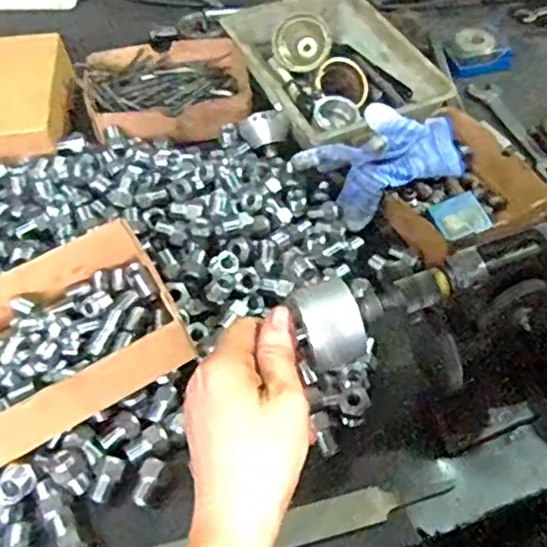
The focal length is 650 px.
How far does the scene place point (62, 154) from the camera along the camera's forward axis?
0.672 metres

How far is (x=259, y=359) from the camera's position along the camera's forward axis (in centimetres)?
34.4

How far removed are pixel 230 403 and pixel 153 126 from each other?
0.438m

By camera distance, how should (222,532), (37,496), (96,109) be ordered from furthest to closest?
(96,109) > (37,496) > (222,532)

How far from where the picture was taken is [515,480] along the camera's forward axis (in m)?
0.481

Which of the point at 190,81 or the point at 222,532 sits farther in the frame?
the point at 190,81

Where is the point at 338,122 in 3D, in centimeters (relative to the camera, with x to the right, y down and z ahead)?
(6.9, -16.0, 68.2)

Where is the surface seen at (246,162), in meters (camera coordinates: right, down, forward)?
(-0.028, -0.116, 0.680)

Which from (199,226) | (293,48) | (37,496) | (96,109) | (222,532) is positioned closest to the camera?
(222,532)

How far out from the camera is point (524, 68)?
2.663 feet

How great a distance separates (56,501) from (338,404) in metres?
0.200

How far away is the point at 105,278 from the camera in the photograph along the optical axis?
53.1 centimetres

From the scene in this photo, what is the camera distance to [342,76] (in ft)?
2.335

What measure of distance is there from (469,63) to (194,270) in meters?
0.465

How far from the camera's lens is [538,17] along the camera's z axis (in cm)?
85.5

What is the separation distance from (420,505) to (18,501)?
27.3 cm

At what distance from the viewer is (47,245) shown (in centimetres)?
60.6

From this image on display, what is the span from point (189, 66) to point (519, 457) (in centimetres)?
54.7

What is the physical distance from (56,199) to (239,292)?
0.204 metres

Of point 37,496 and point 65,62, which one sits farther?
point 65,62

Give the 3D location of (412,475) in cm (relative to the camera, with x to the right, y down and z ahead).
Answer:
(10.2, 14.7, 48.3)

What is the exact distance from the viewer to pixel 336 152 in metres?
0.610

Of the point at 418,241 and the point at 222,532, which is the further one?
the point at 418,241
